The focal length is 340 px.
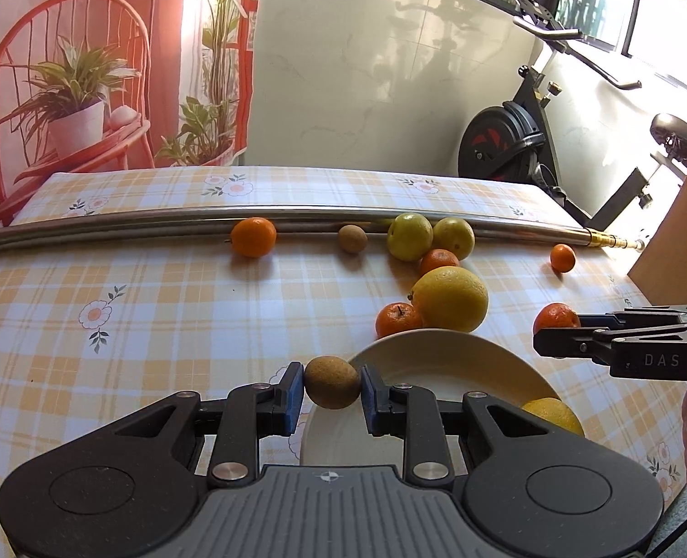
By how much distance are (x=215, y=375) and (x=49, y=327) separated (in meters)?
0.156

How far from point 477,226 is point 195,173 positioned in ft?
1.200

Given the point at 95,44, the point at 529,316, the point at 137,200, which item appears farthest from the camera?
the point at 95,44

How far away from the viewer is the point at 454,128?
1.472m

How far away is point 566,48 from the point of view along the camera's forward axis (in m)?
0.809

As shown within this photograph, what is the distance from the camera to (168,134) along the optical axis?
74.7 centimetres

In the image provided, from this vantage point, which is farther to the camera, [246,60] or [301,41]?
[301,41]

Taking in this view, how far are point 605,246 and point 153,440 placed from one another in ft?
2.161

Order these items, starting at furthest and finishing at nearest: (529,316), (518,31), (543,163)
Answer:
(518,31), (543,163), (529,316)

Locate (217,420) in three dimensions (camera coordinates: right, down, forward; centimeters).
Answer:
(-3.6, 4.0, 8.7)

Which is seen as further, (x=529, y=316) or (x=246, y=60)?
(x=246, y=60)

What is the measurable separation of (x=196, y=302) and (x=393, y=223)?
192mm

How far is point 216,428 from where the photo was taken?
0.088 metres

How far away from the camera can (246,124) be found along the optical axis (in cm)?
112.7

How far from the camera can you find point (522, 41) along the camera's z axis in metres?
1.203

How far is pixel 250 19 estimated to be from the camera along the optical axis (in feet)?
2.734

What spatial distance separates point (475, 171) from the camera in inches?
51.60

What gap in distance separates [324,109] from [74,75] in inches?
40.55

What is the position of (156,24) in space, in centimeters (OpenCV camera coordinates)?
(-40.5, -57.4, 51.3)

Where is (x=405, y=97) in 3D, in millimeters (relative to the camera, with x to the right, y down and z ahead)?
(278, -796, 1325)

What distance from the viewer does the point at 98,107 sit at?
18.99 inches

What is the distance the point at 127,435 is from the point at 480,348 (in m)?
0.233

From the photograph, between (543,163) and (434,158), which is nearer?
(543,163)
